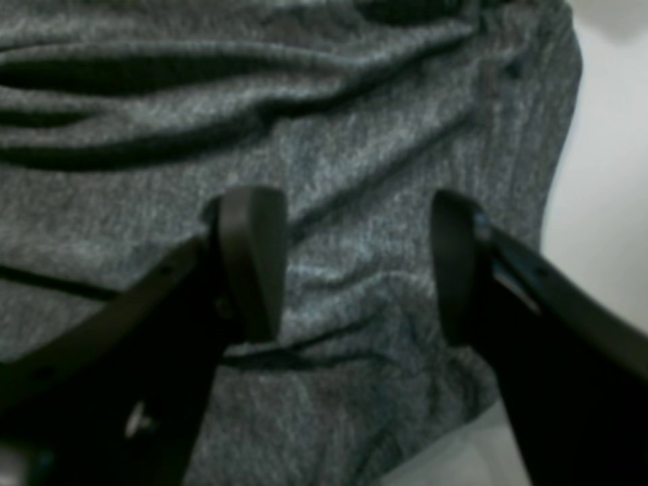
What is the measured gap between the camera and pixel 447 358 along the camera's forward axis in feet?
0.520

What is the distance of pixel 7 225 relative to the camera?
0.173m

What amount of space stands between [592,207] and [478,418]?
0.371ft

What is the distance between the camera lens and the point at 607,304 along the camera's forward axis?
160 millimetres

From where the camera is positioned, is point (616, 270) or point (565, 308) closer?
point (565, 308)

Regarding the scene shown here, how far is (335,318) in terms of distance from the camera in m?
0.163

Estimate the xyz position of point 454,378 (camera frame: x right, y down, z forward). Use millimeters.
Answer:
(57, 59, 157)

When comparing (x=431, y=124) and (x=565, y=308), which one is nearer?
(x=565, y=308)

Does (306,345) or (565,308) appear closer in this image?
(565,308)

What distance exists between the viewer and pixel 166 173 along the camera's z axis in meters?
0.171

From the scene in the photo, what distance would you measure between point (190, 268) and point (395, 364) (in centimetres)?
11.1

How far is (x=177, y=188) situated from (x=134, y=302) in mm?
110

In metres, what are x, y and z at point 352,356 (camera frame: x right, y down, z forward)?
(0.013, 0.051, 0.165)

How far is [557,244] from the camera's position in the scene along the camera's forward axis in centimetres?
16.4

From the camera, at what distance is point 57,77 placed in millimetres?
192

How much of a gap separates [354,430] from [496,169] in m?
0.134

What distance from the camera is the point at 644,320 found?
0.158 meters

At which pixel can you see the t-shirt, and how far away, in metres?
[127,136], 0.169 metres
